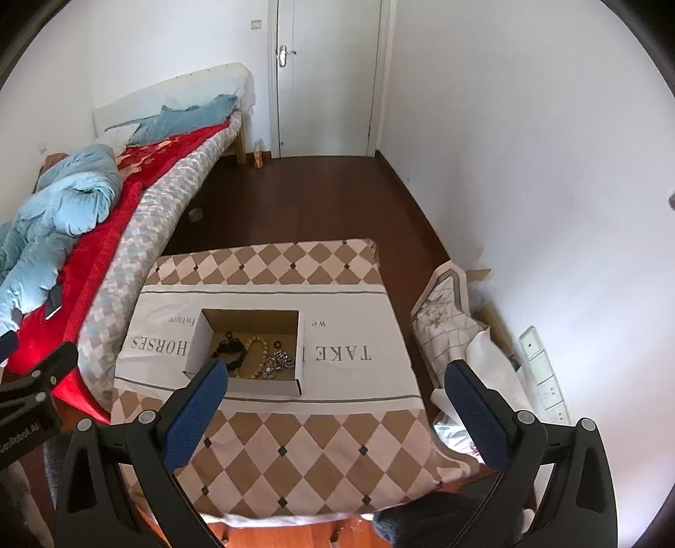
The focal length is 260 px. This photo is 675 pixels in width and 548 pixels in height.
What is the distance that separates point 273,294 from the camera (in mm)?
525

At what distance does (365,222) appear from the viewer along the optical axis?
4.910 feet

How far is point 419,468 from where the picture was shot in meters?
0.31

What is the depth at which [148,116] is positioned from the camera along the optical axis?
55.99 inches

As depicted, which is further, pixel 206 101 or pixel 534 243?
pixel 206 101

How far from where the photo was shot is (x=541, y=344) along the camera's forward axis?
0.61 m

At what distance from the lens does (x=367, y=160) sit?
2.15m

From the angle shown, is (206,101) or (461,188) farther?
(206,101)

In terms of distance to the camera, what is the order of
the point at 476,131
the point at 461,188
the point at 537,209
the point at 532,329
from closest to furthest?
1. the point at 537,209
2. the point at 532,329
3. the point at 476,131
4. the point at 461,188

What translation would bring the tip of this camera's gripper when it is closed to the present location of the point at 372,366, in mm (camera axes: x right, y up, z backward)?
(63, -101, -303)

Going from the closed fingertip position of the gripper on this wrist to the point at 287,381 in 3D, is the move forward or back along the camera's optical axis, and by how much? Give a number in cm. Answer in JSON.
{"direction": "forward", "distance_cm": 20.9}

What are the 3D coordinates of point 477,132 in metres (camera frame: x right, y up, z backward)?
(0.578, 0.631, -0.806)

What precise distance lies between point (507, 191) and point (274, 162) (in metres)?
1.90

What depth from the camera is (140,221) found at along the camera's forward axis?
2.157 ft

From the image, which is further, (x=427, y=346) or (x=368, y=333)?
(x=427, y=346)

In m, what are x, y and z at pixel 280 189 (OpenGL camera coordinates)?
(-0.386, 0.693, -1.727)

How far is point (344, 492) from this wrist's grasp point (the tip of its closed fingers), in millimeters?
306

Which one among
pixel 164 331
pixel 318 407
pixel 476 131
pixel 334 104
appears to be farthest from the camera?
pixel 334 104

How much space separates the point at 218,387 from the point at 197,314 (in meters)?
0.45

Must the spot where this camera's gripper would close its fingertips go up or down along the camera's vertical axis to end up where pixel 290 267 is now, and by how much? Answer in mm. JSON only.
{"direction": "up", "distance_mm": 80}

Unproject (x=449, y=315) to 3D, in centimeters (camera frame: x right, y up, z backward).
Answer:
(38.7, -9.9, -82.1)

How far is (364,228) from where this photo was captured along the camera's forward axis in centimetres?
145.6

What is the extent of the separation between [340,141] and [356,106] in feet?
1.20

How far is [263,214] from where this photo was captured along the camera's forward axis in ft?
4.96

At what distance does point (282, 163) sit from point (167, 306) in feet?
6.24

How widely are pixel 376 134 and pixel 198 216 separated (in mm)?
1643

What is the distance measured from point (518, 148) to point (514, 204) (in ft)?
0.66
